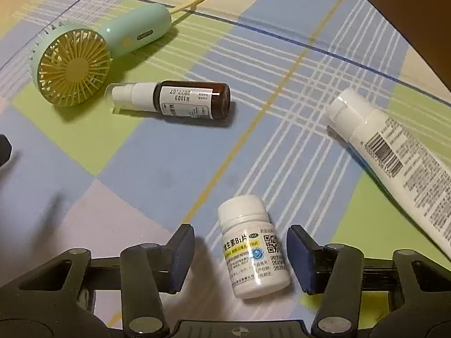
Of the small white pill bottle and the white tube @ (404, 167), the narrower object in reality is the small white pill bottle.
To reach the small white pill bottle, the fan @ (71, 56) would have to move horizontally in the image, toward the right.
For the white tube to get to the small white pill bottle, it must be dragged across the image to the left.
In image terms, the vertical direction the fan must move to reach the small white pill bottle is down.
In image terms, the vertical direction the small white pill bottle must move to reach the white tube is up.
